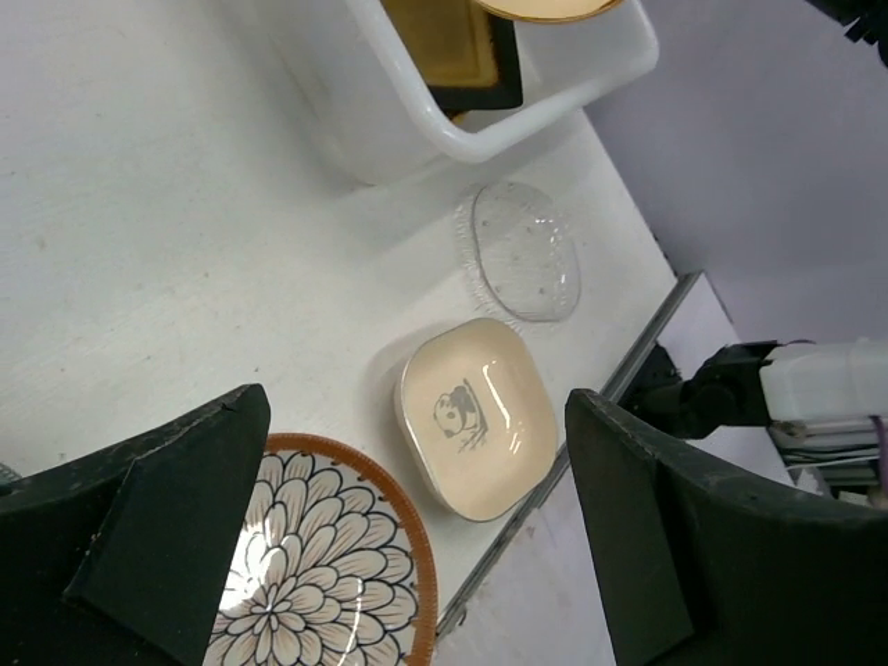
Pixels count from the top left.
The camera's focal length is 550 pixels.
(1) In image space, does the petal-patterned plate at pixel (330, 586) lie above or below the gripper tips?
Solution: Below.
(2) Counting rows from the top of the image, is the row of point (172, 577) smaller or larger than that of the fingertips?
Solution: Larger.
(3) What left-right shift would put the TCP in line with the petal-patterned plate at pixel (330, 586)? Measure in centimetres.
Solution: Left 6.1 centimetres.
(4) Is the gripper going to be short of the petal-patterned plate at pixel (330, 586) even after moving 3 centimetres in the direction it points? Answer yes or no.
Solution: No.
